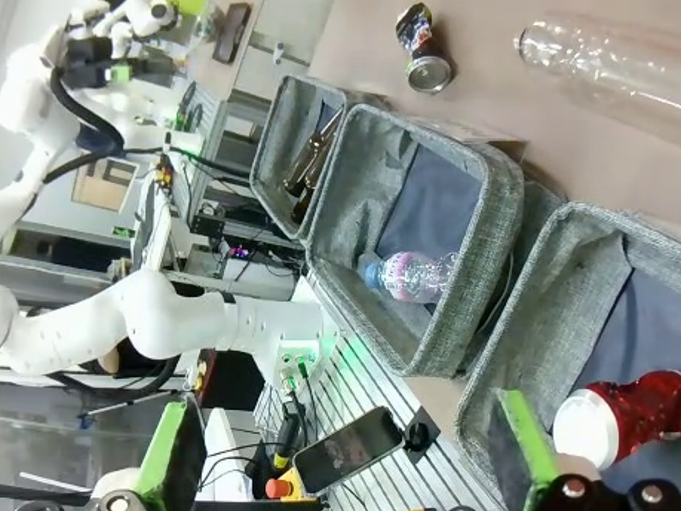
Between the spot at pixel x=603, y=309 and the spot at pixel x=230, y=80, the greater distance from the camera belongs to the spot at pixel x=230, y=80.
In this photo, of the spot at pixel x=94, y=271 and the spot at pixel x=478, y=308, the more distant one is the spot at pixel x=94, y=271.
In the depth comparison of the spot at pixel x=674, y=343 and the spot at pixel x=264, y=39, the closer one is the spot at pixel x=674, y=343.
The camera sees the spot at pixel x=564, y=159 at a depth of 47.6 cm.
